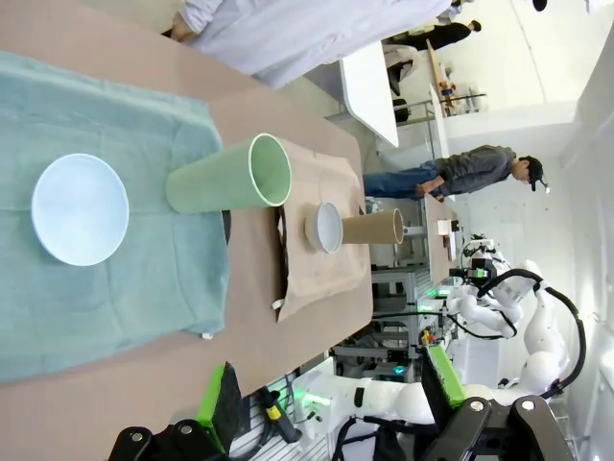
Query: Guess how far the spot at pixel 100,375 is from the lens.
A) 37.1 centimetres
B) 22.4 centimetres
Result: A
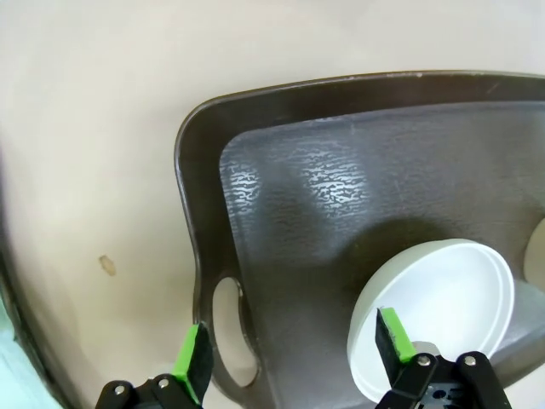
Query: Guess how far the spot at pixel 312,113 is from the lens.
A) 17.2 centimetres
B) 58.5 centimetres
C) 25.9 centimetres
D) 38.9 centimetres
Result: A
